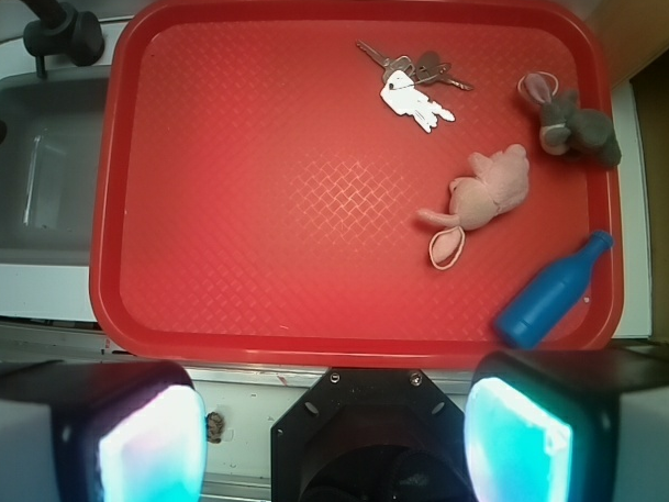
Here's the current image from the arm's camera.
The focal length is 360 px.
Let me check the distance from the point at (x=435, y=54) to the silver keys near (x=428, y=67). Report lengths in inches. 0.6in.
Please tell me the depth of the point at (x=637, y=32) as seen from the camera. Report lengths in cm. 24.6cm.
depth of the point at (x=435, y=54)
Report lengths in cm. 30.4cm.
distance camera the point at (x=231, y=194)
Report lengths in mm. 295mm.
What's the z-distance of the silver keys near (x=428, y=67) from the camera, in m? 0.302m.
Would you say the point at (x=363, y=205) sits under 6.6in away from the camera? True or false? False.
